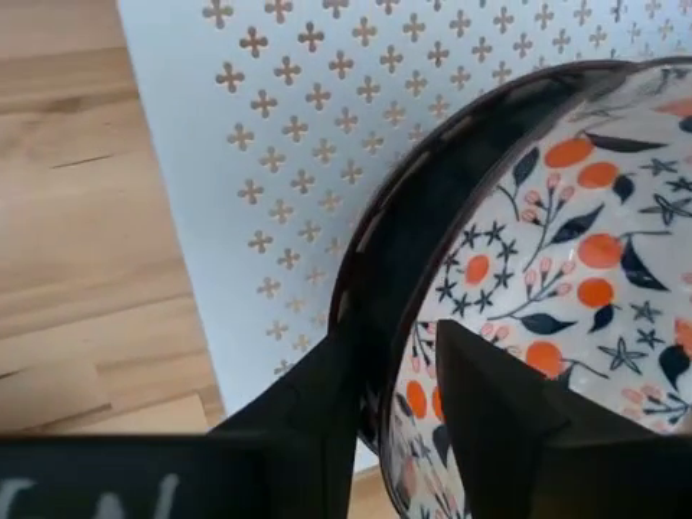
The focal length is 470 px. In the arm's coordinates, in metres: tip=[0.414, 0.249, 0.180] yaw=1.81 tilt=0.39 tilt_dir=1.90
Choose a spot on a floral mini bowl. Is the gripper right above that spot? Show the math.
Floral mini bowl: at (596, 273)
Where the gripper would land: (328, 274)
Gap right in the image ~ 0.090 m
Gap up in the image ~ -0.001 m
Image right, in the arm's axes = (cos(yaw), sin(yaw)) = (cos(1.81), sin(1.81)) = (-0.237, 0.972)
Image up, in the arm's axes = (-sin(yaw), cos(yaw)) = (-0.972, -0.237)
Move = gap right * image right + gap up * image up = 0.090 * (-0.237, 0.972) + (-0.001) * (-0.972, -0.237) = (-0.020, 0.088) m
Goal = tip + move = (0.414, 0.249) + (-0.020, 0.088) = (0.394, 0.337) m
Distance to move = sqrt((-0.020)**2 + 0.088**2) = 0.090 m
Lined up (within 0.02 m)? 0.090 >= 0.02, so no
